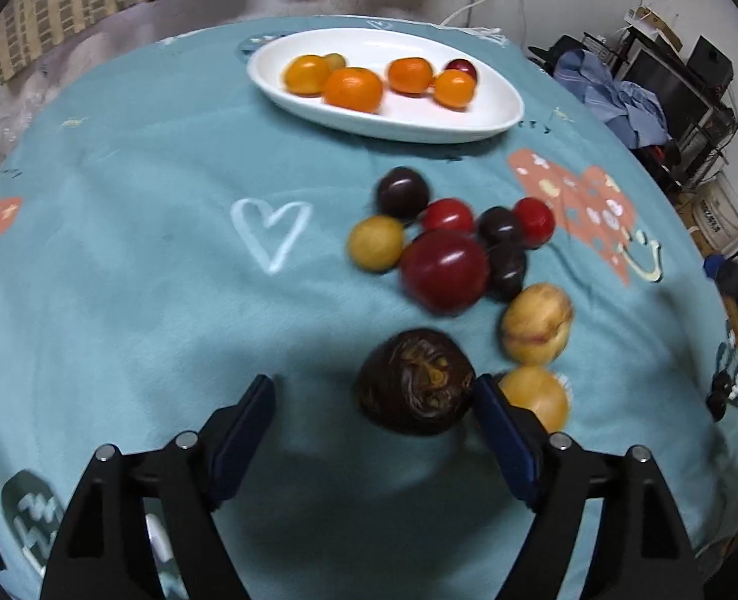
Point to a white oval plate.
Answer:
(497, 121)

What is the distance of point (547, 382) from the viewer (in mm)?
109

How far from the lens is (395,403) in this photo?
0.11 m

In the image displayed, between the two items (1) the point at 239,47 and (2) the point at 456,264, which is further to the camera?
(1) the point at 239,47

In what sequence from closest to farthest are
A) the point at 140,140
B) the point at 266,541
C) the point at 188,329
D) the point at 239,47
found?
the point at 266,541 → the point at 188,329 → the point at 140,140 → the point at 239,47

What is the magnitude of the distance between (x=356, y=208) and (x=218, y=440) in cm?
13.8

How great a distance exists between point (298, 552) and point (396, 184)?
0.17 meters

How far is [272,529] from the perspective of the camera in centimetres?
9.4

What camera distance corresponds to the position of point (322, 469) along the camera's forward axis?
109 millimetres

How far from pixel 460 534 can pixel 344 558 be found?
4.9cm

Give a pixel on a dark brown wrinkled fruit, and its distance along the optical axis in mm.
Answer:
[417, 382], 110 mm

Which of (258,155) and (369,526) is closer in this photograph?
(369,526)

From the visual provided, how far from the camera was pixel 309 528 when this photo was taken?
0.10 m

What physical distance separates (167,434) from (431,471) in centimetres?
11.4

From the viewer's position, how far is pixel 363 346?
13.5 cm

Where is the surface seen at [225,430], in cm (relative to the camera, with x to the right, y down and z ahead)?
(-4.1, 3.8, 7.7)

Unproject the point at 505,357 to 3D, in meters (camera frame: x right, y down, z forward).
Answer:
(0.067, 0.028, 0.141)

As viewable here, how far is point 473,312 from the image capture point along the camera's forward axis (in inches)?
5.87

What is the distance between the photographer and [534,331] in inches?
4.86
